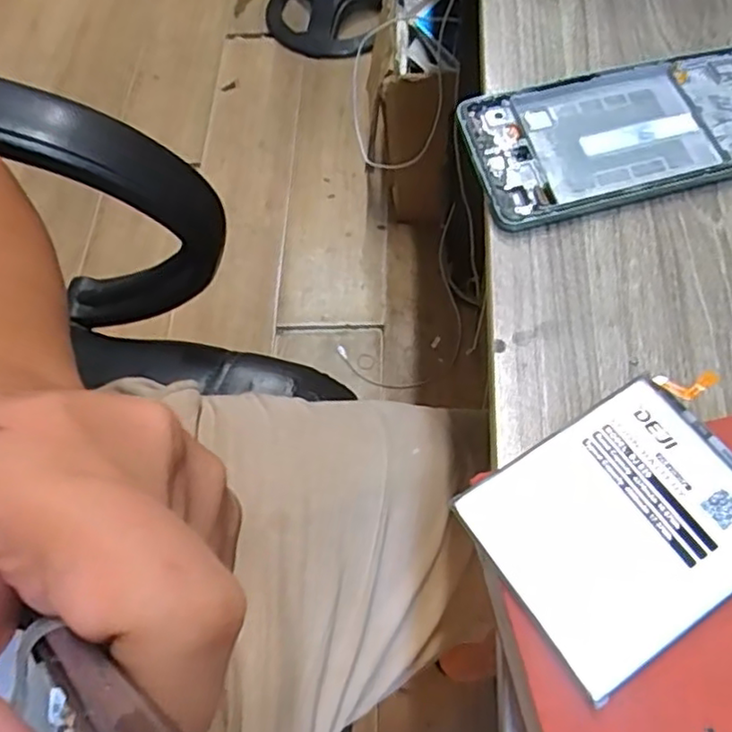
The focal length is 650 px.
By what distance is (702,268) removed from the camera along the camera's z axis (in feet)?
0.848

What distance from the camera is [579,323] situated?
0.827 feet

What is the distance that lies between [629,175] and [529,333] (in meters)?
0.089

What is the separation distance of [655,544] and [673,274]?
0.432 feet

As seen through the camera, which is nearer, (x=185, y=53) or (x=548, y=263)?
(x=548, y=263)

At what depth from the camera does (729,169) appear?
0.270 m

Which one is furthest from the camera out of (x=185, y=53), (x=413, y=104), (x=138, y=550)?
(x=185, y=53)

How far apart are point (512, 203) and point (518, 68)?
0.293 ft

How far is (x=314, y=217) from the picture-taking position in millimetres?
1267

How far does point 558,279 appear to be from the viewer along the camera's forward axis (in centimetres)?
26.2

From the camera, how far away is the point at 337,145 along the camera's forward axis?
1.278 metres

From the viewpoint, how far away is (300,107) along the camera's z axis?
1.358m

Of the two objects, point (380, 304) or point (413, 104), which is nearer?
point (413, 104)

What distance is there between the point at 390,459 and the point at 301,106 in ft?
3.738

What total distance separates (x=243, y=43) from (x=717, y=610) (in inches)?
62.71

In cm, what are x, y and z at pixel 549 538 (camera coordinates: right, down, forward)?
(5.0, 4.7, 17.3)

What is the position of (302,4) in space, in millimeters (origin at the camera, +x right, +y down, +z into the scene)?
(-141, -819, 1509)

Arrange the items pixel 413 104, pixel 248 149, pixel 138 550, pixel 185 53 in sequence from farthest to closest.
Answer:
pixel 185 53
pixel 248 149
pixel 413 104
pixel 138 550

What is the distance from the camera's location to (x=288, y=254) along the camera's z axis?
125.3cm

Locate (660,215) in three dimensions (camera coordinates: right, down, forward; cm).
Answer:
(12.6, -6.4, 27.2)

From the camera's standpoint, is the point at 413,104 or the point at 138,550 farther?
the point at 413,104

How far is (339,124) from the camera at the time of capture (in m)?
1.274

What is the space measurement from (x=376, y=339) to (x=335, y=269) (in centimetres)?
17.4
